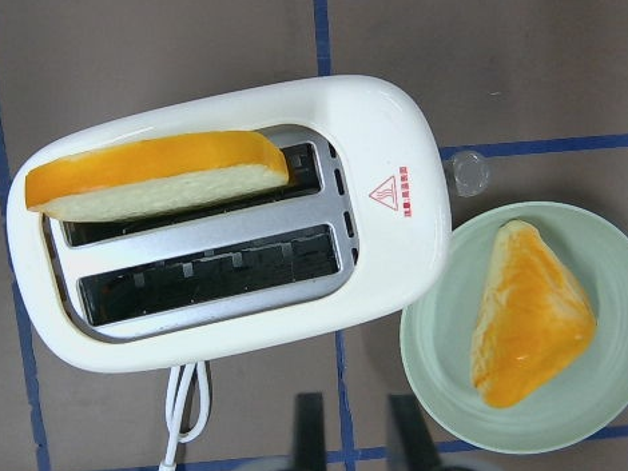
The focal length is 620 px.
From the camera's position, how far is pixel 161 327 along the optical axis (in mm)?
318

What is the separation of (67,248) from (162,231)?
1.88 inches

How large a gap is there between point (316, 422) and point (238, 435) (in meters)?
0.39

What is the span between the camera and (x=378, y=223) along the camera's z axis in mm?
308

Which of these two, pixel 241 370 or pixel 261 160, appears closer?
pixel 261 160

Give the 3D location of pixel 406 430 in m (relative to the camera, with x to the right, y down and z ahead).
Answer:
(0.020, 0.043, 0.139)

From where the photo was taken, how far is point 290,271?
0.33m

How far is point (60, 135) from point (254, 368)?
232mm

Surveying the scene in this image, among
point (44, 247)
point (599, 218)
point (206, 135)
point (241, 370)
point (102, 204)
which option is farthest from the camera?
point (241, 370)

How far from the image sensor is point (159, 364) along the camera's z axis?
319 mm

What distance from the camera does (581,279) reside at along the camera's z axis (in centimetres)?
49.2

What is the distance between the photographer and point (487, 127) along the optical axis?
0.47 meters

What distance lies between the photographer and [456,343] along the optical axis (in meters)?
0.50

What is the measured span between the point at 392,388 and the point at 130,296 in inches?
9.92

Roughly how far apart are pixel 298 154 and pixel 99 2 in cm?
23.2

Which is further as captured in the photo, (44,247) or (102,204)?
(44,247)

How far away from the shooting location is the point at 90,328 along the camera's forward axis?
1.035 feet

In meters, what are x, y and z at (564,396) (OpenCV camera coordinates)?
(0.202, 0.130, 0.504)

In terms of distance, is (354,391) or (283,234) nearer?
(283,234)

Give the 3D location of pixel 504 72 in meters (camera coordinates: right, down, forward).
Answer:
(0.143, -0.123, 0.460)

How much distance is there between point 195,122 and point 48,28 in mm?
213

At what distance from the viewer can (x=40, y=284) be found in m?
0.31

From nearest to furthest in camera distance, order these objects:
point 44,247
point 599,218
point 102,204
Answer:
point 102,204 < point 44,247 < point 599,218
